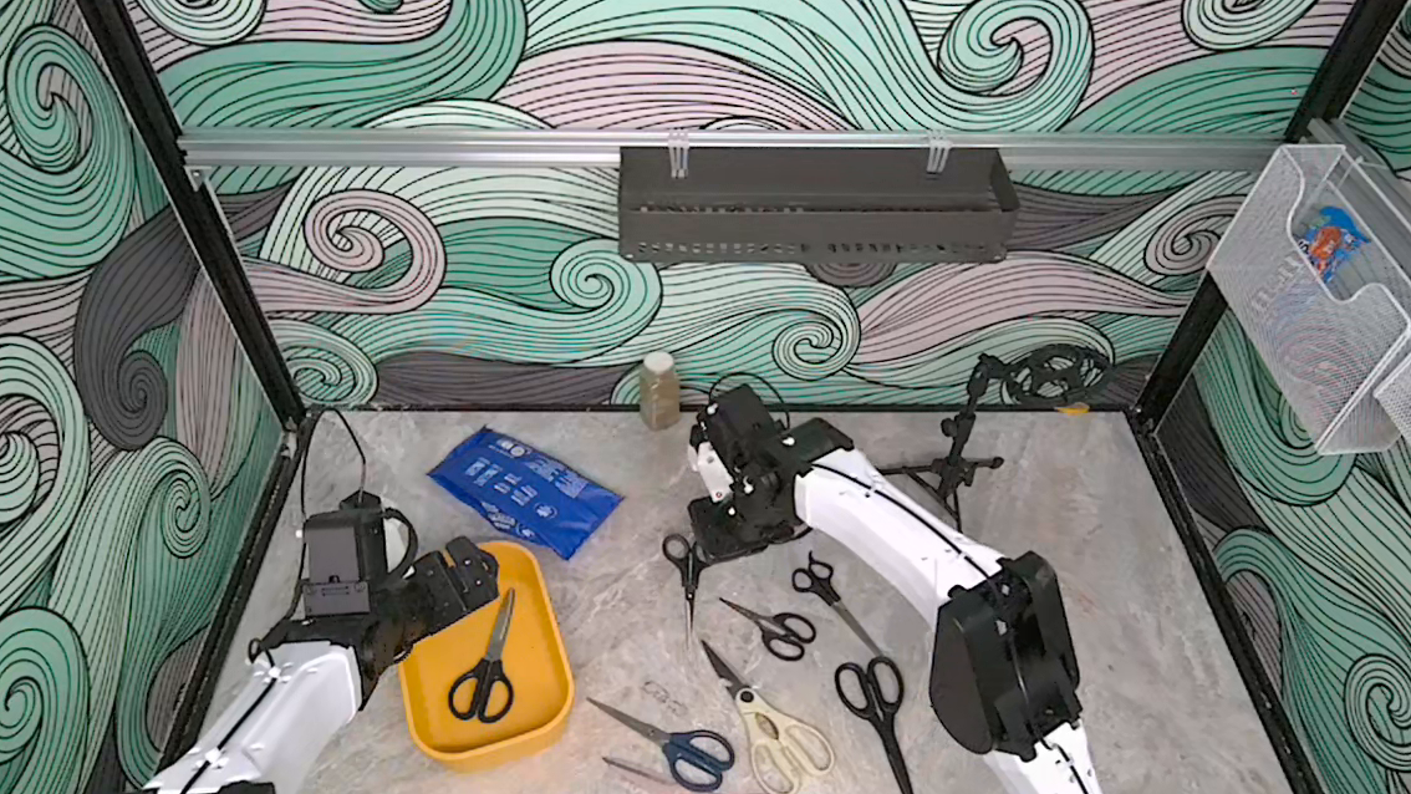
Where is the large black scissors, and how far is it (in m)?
(872, 691), 0.968 m
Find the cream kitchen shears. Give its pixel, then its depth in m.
(780, 746), 0.920 m
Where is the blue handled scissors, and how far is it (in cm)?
(697, 758), 91.1 cm
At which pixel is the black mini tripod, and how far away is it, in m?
(1053, 377), 0.932 m
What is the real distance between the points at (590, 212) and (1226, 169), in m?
0.72
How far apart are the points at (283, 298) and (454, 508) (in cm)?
34.9
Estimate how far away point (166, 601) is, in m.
0.98
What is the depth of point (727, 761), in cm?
91.2
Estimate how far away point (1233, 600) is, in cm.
110.1
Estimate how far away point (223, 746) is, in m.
0.50
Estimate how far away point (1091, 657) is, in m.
1.00
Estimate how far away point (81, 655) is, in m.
0.85
